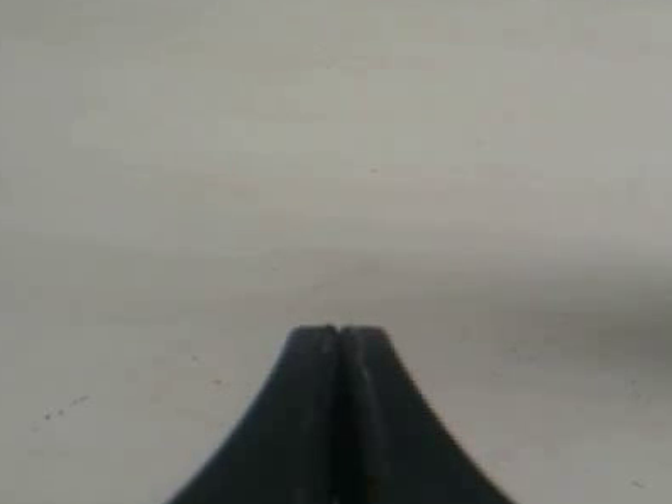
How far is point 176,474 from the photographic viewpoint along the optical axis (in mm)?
312

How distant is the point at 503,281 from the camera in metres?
0.394

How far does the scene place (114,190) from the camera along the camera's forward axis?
0.435 m

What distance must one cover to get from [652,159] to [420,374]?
0.219 m

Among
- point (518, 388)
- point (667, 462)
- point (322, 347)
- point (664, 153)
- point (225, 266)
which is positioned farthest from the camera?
point (664, 153)

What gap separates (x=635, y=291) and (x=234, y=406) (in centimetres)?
19.3

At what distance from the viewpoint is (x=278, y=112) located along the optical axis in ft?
1.635

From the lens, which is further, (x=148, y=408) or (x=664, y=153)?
(x=664, y=153)

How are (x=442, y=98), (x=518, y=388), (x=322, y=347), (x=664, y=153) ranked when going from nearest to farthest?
(x=322, y=347) < (x=518, y=388) < (x=664, y=153) < (x=442, y=98)

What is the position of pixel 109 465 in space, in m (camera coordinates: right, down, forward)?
(-0.082, 0.077, 0.314)

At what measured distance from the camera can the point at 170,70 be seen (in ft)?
1.747

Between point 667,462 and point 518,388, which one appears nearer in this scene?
point 667,462

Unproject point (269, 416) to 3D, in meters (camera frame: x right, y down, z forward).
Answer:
(-0.007, 0.018, 0.092)

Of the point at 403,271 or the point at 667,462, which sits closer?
the point at 667,462

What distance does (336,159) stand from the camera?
1.519ft

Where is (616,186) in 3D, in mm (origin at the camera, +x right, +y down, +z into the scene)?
(153, -36, 455)

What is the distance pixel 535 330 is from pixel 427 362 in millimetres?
53

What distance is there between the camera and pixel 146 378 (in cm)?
34.4

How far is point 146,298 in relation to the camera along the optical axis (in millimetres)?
377

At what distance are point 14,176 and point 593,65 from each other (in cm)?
37.5

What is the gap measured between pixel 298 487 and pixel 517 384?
282 mm

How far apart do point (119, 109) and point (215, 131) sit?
64 mm

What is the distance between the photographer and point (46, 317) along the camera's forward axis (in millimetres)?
367
